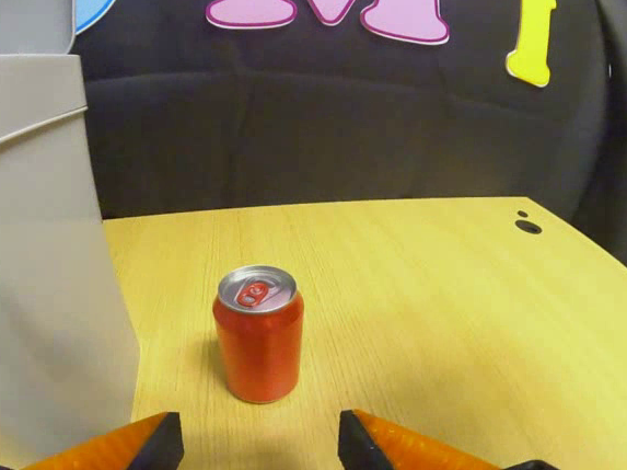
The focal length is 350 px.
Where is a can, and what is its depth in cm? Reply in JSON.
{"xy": [256, 309], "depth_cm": 22.7}
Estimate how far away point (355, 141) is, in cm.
51.4
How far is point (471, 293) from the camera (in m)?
0.387
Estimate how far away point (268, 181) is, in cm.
55.3
